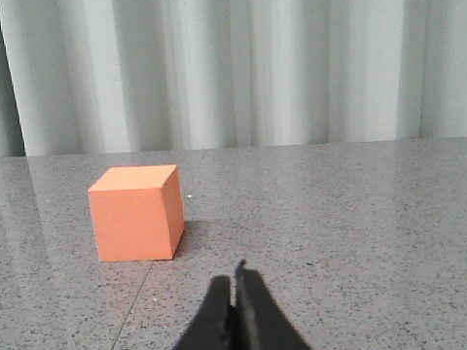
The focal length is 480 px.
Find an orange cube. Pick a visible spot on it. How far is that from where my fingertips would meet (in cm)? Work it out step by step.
Where the fingertips would meet: pixel (239, 308), depth: about 11.7 cm
Orange cube: pixel (134, 214), depth: about 37.7 cm
Forward = object depth - fingertip depth = 37.7 - 11.7 = 26.0 cm
Right of the fingertips: about -7.6 cm
Down from the fingertips: about -0.3 cm
Distance = sqrt(forward^2 + right^2 + down^2) = sqrt(26.0^2 + (-7.6)^2 + (-0.3)^2) = 27.1 cm
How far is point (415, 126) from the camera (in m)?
0.719
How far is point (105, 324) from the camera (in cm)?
30.8
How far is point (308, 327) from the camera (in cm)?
29.1
